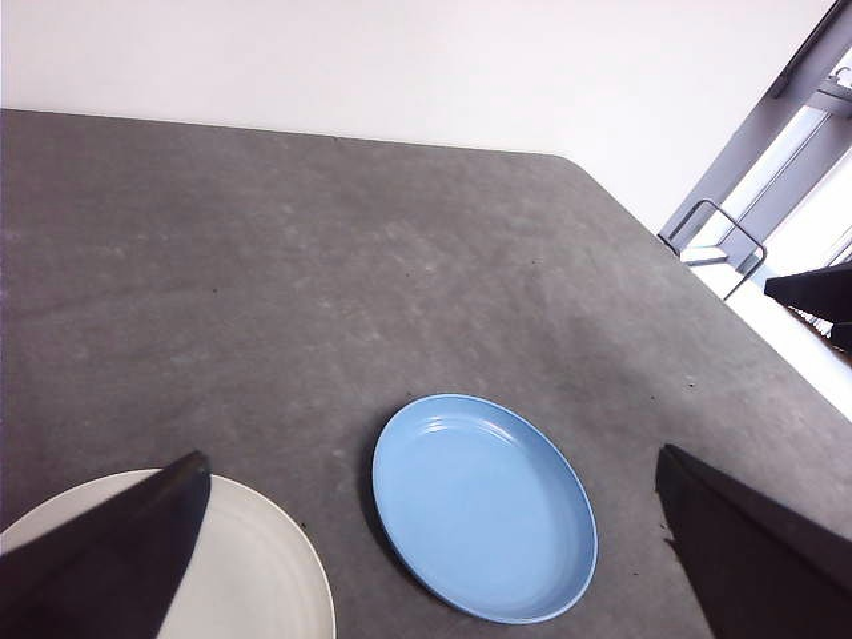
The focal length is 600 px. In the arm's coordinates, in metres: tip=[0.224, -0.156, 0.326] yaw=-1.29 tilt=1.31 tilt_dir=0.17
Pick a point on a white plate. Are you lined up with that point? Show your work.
White plate: pixel (256, 582)
Where the gripper would land if lowered vertically: below the picture
Gap right in the picture ≈ -0.011 m
Gap up in the picture ≈ 0.133 m
Picture right, in the arm's axes = (cos(yaw), sin(yaw)) = (cos(-1.29), sin(-1.29)) = (0.277, -0.961)
Picture up, in the arm's axes = (-sin(yaw), cos(yaw)) = (0.961, 0.277)
Move = gap right × picture right + gap up × picture up = -0.011 × (0.277, -0.961) + 0.133 × (0.961, 0.277) = (0.125, 0.047) m
New position = tip + move = (0.224, -0.156) + (0.125, 0.047) = (0.349, -0.109) m
Distance to move = √(0.125² + 0.047²) = 0.134 m
Lined up (within 0.02 m)? 0.134 ≥ 0.02, so no
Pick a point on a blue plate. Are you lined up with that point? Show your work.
Blue plate: pixel (483, 505)
Where the gripper would land if lowered vertically: below the picture
Gap right in the picture ≈ 0.154 m
Gap up in the picture ≈ 0.230 m
Picture right, in the arm's axes = (cos(yaw), sin(yaw)) = (cos(-1.29), sin(-1.29)) = (0.277, -0.961)
Picture up, in the arm's axes = (-sin(yaw), cos(yaw)) = (0.961, 0.277)
Move = gap right × picture right + gap up × picture up = 0.154 × (0.277, -0.961) + 0.230 × (0.961, 0.277) = (0.264, -0.084) m
New position = tip + move = (0.224, -0.156) + (0.264, -0.084) = (0.488, -0.240) m
Distance to move = √(0.264² + (-0.084)²) = 0.277 m
Lined up (within 0.02 m)? 0.277 ≥ 0.02, so no
